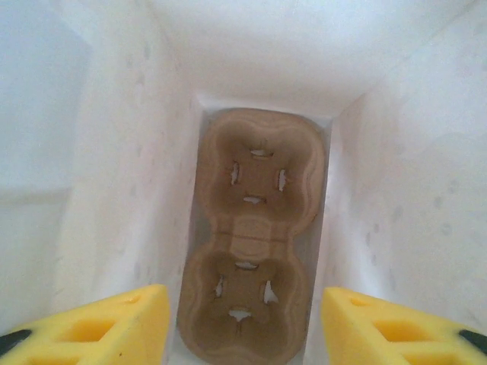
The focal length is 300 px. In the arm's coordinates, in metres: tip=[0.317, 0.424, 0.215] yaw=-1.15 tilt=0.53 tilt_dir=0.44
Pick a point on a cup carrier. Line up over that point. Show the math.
Cup carrier: at (255, 236)
Where the gripper would land: (246, 241)
Gap right in the picture ≈ 0.008 m
Gap up in the picture ≈ 0.005 m
Picture right, in the arm's axes = (cos(yaw), sin(yaw)) = (cos(-1.15), sin(-1.15)) = (0.408, -0.913)
Picture up, in the arm's axes = (-sin(yaw), cos(yaw)) = (0.913, 0.408)
Move = gap right × picture right + gap up × picture up = 0.008 × (0.408, -0.913) + 0.005 × (0.913, 0.408) = (0.008, -0.005) m
New position = tip + move = (0.317, 0.424) + (0.008, -0.005) = (0.325, 0.419) m
Length of the move = √(0.008² + (-0.005)²) = 0.009 m
Lined up before the move (within 0.02 m)? 0.009 < 0.02, so yes
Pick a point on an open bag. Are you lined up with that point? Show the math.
Open bag: at (114, 152)
Where the gripper would land: (246, 241)
Gap right in the picture ≈ -0.045 m
Gap up in the picture ≈ 0.048 m
Picture right, in the arm's axes = (cos(yaw), sin(yaw)) = (cos(-1.15), sin(-1.15)) = (0.408, -0.913)
Picture up, in the arm's axes = (-sin(yaw), cos(yaw)) = (0.913, 0.408)
Move = gap right × picture right + gap up × picture up = -0.045 × (0.408, -0.913) + 0.048 × (0.913, 0.408) = (0.025, 0.061) m
New position = tip + move = (0.317, 0.424) + (0.025, 0.061) = (0.342, 0.485) m
Length of the move = √(0.025² + 0.061²) = 0.066 m
Lined up (within 0.02 m)? 0.066 ≥ 0.02, so no
